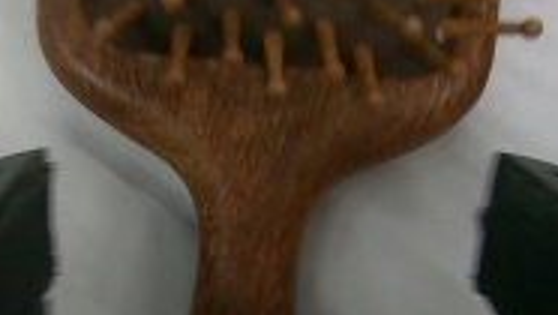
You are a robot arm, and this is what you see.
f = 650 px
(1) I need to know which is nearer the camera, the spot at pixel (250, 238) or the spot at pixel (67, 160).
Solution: The spot at pixel (250, 238)
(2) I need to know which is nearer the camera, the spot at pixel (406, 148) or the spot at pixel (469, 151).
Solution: The spot at pixel (406, 148)
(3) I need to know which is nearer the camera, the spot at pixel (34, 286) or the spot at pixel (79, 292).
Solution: The spot at pixel (34, 286)
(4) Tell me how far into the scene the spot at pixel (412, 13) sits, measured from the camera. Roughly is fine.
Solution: 0.10 meters
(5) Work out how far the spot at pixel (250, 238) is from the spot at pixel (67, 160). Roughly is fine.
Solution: 0.04 meters
